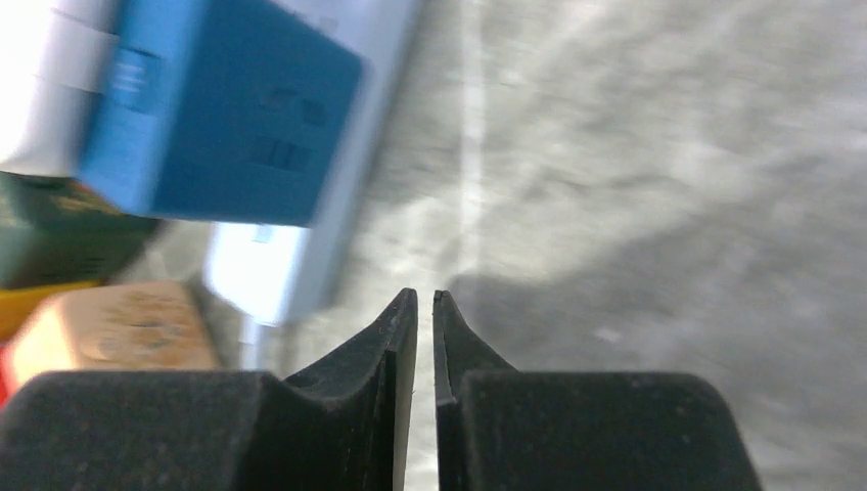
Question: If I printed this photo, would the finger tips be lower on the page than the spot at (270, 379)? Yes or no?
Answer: no

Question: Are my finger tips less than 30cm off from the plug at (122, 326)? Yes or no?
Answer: yes

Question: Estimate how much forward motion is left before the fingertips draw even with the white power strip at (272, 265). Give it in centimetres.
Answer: 2cm

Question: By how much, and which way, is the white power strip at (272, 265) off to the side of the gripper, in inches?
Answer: left by 2in

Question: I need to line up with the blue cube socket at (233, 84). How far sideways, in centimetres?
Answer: left by 5cm

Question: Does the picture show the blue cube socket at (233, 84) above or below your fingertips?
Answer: above

